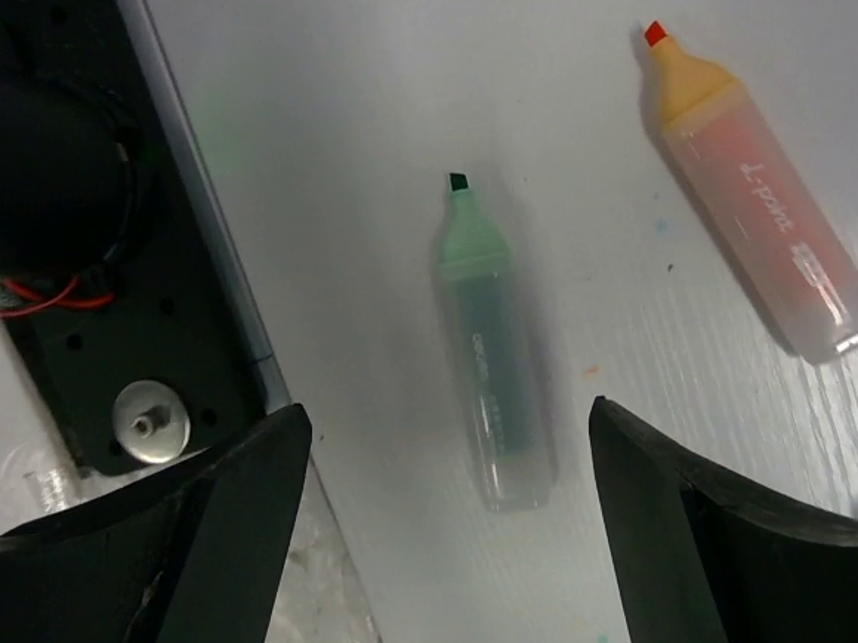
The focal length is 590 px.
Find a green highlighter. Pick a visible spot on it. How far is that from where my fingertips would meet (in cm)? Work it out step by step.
Where the fingertips would meet: pixel (448, 414), depth ≈ 14.9 cm
Green highlighter: pixel (477, 275), depth ≈ 18.1 cm
Forward = object depth - fingertip depth = 18.1 - 14.9 = 3.2 cm
Right of the fingertips ≈ 0.8 cm
Down from the fingertips ≈ -3.9 cm
Total distance = √(forward² + right² + down²) = √(3.2² + 0.8² + (-3.9)²) = 5.1 cm
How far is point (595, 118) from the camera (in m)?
0.17
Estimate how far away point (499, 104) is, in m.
0.17
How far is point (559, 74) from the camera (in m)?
0.17
